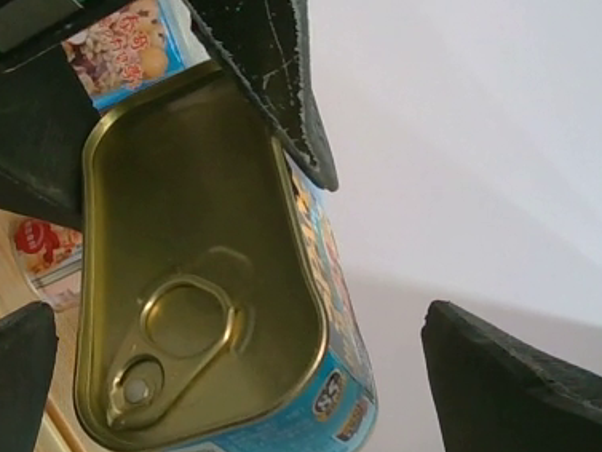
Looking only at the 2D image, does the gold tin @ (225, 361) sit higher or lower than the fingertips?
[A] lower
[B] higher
[A] lower
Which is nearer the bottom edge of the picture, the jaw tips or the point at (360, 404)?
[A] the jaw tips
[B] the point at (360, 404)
[B] the point at (360, 404)
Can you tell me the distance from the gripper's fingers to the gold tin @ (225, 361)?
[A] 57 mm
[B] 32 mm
[B] 32 mm
